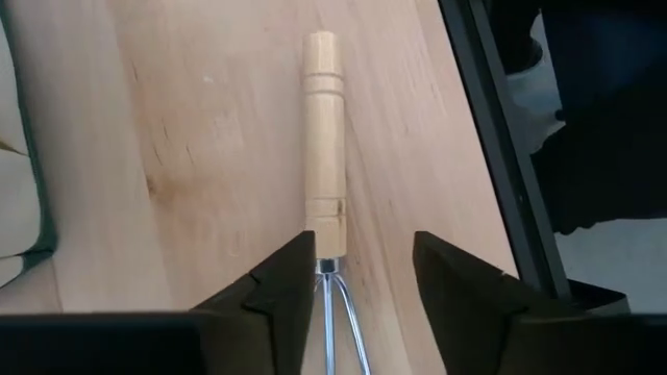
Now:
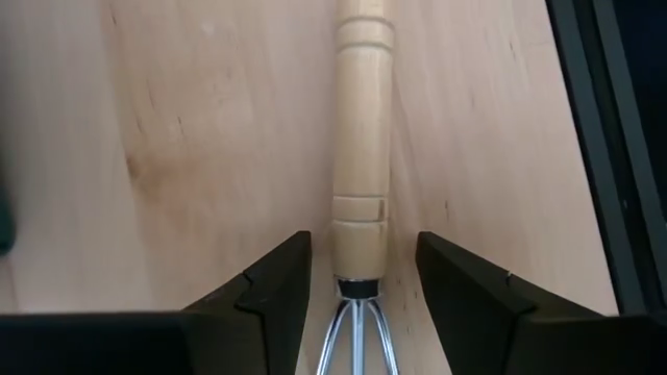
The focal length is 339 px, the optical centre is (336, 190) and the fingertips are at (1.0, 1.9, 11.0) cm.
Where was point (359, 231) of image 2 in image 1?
[326, 223]
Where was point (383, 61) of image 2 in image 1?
[336, 104]
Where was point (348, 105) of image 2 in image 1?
[313, 135]
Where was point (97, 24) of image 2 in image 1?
[122, 78]
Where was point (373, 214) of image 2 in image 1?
[335, 210]
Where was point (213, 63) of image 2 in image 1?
[213, 106]
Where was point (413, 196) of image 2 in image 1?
[365, 196]
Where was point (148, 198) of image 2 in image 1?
[164, 209]
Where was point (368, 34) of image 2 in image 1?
[325, 85]
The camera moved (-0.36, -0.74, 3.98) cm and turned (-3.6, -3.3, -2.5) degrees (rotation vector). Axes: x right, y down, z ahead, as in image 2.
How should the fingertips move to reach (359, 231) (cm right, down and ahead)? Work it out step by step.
Same point in image 1: (326, 223)
Lens distortion: small
With the camera's turn undone = (326, 223) rotated by (3.6, 3.3, 2.5) degrees = (345, 202)
Shift in y = 202 − 231 = -29 px
Pixels from centre = 202 − 190 = 12 px
Depth = (focal length × move down − pixels from centre × move ahead) / shift = (339 × (-0.74) − 12 × 3.98) / (-29) = (-250.86 − 47.76) / (-29) = -298.62 / (-29) = 10.3 cm
Right of the camera = (x − centre x) × depth / focal length = (359 − 336) × 10.3 / 339 = 0.7 cm
Down from the camera = (y − centre y) × depth / focal length = (231 − 190) × 10.3 / 339 = 1.2 cm
Offset = (right, down, depth) − fingertips = (0.7, 1.2, 10.3) − (1.0, 1.9, 11.0) = (-0.3, -0.7, -0.7) cm
Between the fingers? yes
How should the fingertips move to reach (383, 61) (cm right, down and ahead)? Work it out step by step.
Same point in image 1: (336, 104)
Lens distortion: small
With the camera's turn undone = (336, 104) rotated by (3.6, 3.3, 2.5) degrees = (360, 81)
Shift in x = 360 − 383 = -23 px
Pixels from centre = 360 − 336 = 24 px
Depth = (focal length × move right − pixels from centre × move ahead) / shift = (339 × (-0.36) − 24 × 3.98) / (-23) = (-122.04 − 95.52) / (-23) = -217.56 / (-23) = 9.5 cm
Right of the camera = (x − centre x) × depth / focal length = (383 − 336) × 9.5 / 339 = 1.3 cm
Down from the camera = (y − centre y) × depth / focal length = (61 − 190) × 9.5 / 339 = -3.6 cm
Offset = (right, down, depth) − fingertips = (1.3, -3.6, 9.5) − (1.0, 1.9, 11.0) = (0.3, -5.5, -1.5) cm
Between the fingers? no
